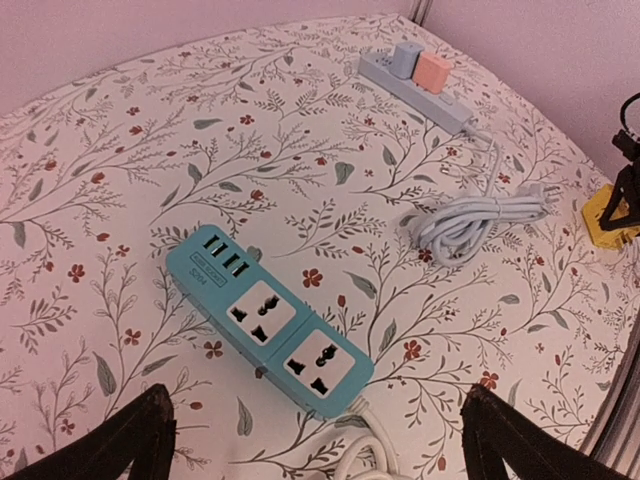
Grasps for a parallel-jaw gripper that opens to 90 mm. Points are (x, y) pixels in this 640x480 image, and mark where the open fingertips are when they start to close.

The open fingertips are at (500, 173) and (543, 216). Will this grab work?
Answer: No

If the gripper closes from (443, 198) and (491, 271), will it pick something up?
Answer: Yes

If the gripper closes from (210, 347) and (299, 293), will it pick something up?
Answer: Yes

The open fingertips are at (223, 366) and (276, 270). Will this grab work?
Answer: Yes

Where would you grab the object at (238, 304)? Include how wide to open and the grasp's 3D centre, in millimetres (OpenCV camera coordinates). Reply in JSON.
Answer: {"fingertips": [[225, 360], [295, 291]], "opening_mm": 72, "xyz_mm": [-39, 63, 231]}

